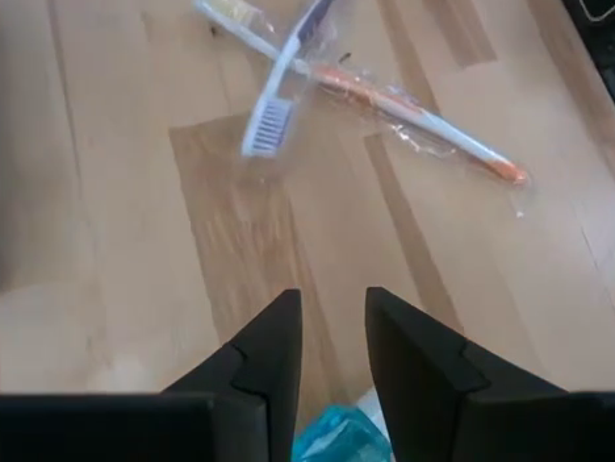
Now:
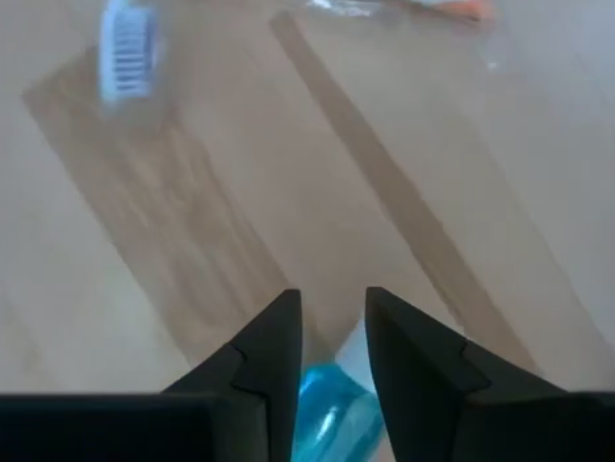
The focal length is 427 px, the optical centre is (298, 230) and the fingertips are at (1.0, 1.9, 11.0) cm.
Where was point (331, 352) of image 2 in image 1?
[348, 402]
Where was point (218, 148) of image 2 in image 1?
[304, 211]
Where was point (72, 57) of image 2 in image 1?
[218, 117]
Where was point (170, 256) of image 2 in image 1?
[240, 282]
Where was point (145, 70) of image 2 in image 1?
[278, 141]
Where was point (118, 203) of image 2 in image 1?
[215, 228]
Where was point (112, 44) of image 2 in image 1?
[260, 116]
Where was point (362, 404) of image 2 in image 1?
[372, 448]
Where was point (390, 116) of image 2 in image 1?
[438, 228]
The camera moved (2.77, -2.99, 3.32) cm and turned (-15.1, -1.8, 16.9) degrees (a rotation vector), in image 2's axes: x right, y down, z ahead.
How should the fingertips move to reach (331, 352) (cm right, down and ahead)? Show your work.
Match in image 1: (348, 402)
Lens distortion: small
With the camera's turn undone = (348, 402) rotated by (15.1, 1.8, -16.9) degrees = (387, 261)
Disparity in y = 261 - 352 = -91 px
Pixels from centre = 261 - 230 = 31 px
Depth = (focal length * move down - pixels from centre * move ahead) / disparity = (427 * (-2.99) - 31 * 3.32) / (-91) = (-1276.73 - 102.92) / (-91) = -1379.65 / (-91) = 15.2 cm
Right of the camera = (x - centre x) * depth / focal length = (331 - 298) * 15.2 / 427 = 1.2 cm
Down from the camera = (y - centre y) * depth / focal length = (352 - 230) * 15.2 / 427 = 4.3 cm
Offset = (right, down, depth) - fingertips = (1.2, 4.3, 15.2) - (1.0, 1.9, 11.0) = (0.2, 2.4, 4.2) cm
Between the fingers? no
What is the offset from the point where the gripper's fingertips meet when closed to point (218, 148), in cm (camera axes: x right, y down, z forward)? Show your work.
Match in image 1: (304, 211)
Lens distortion: small
With the camera's turn undone = (304, 211) rotated by (15.1, 1.8, -16.9) degrees = (295, 93)
Disparity in x = 295 - 218 = 77 px
Pixels from centre = 295 - 298 = -3 px
Depth = (focal length * move right - pixels from centre * move ahead) / disparity = (427 * 2.77 - (-3) * 3.32) / 77 = (1182.79 - (-9.96)) / 77 = 1192.75 / 77 = 15.5 cm
Right of the camera = (x - centre x) * depth / focal length = (218 - 298) * 15.5 / 427 = -2.9 cm
Down from the camera = (y - centre y) * depth / focal length = (148 - 230) * 15.5 / 427 = -3.0 cm
Offset = (right, down, depth) - fingertips = (-2.9, -3.0, 15.5) - (1.0, 1.9, 11.0) = (-3.9, -4.9, 4.5) cm
Between the fingers? no
